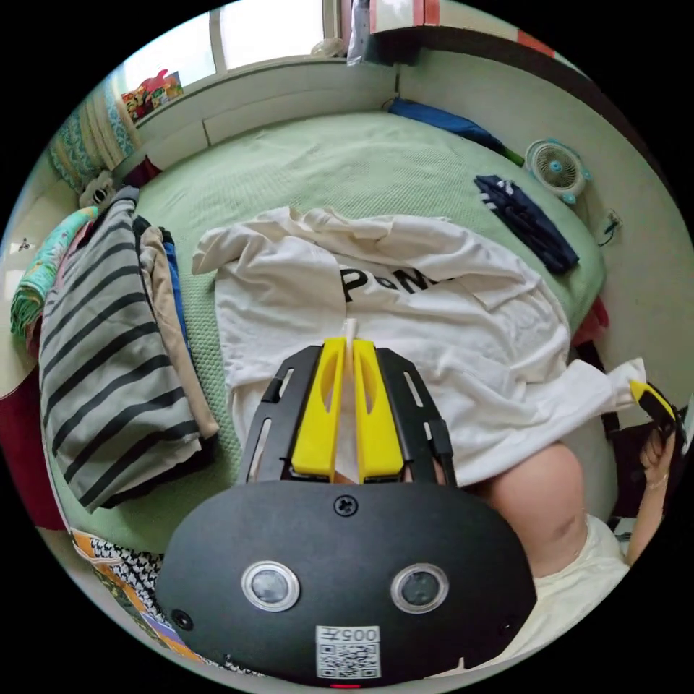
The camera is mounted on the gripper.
From the camera, how far is the point at (x=377, y=185)? [millimetres] Answer in a sentence.
The point at (x=377, y=185) has a depth from the camera of 353mm.
What's the depth to the point at (x=188, y=243)? [millimetres] Answer in a sentence.
The depth of the point at (x=188, y=243) is 307mm.
What distance is there between the point at (x=189, y=340) and the point at (x=210, y=345)? [millimetres] Answer in a sentence.
From the point at (x=189, y=340) to the point at (x=210, y=345) it is 43mm.
Between the point at (x=253, y=182) and the point at (x=210, y=345), which is further from where the shot was taken? Answer in a sentence.
Seen from the camera, of the point at (x=210, y=345) and the point at (x=253, y=182) the further one is the point at (x=253, y=182).
Would you say the point at (x=359, y=264) sits under 500mm away from the camera? Answer yes or no.
yes
